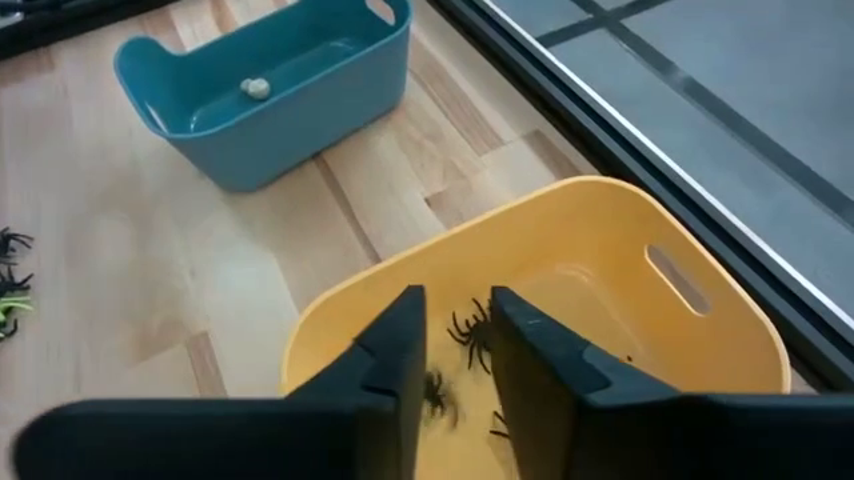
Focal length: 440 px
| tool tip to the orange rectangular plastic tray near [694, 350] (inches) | 4.6 |
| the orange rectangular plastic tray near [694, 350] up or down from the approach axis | down |
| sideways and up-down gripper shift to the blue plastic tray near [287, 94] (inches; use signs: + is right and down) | (-3.1, -1.8) |
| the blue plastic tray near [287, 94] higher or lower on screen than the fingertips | higher |
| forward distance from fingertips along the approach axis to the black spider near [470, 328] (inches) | 3.1 |
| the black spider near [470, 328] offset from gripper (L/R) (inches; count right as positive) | 0.4 |
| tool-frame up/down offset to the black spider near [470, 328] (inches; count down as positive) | 2.2 |
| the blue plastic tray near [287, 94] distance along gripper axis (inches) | 5.0 |
